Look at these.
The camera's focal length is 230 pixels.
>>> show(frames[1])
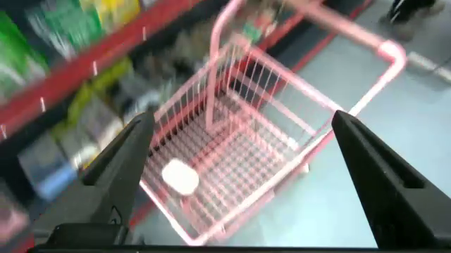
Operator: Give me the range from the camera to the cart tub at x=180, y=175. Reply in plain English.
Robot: The depth is 619mm.
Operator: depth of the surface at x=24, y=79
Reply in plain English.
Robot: Its depth is about 420mm.
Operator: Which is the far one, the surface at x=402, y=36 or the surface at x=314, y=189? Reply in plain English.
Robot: The surface at x=402, y=36, I'd say.
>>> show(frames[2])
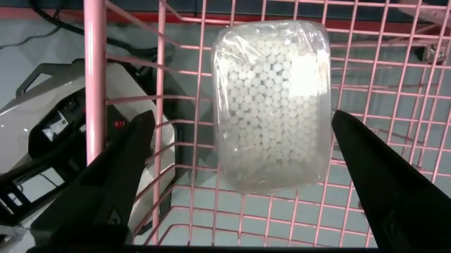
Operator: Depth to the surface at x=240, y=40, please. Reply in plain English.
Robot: It's roughly 135mm from the lens.
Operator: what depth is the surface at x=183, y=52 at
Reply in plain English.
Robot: I'd say 819mm.
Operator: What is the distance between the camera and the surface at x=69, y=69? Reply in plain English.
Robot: 644mm from the camera.
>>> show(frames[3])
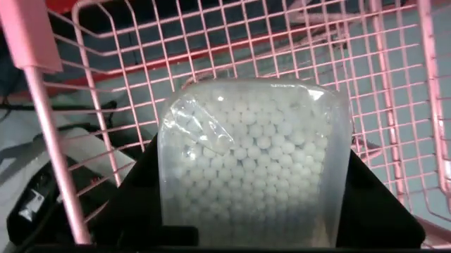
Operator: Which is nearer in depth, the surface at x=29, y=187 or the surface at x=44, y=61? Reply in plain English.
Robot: The nearer one is the surface at x=44, y=61.
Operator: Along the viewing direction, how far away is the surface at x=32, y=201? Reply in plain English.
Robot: Around 720mm.
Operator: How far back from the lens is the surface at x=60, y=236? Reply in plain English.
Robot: Around 651mm.
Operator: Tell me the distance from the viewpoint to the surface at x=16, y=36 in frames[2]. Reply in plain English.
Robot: 893mm, roughly.
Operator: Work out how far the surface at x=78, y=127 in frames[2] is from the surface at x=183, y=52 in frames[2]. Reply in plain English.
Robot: 417mm or so.
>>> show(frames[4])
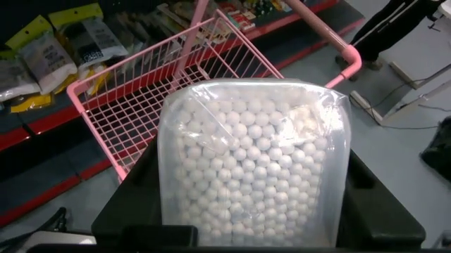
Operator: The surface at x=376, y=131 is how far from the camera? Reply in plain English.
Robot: It's 1727mm away.
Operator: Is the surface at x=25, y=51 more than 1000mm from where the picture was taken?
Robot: no
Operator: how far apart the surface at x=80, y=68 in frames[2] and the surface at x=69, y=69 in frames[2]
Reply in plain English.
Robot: Looks like 42mm.
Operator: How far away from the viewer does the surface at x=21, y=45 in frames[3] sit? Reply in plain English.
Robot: That's 156mm.
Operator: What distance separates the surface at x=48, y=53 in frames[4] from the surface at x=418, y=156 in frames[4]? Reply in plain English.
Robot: About 2285mm apart.
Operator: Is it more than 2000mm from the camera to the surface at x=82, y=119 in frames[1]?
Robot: no
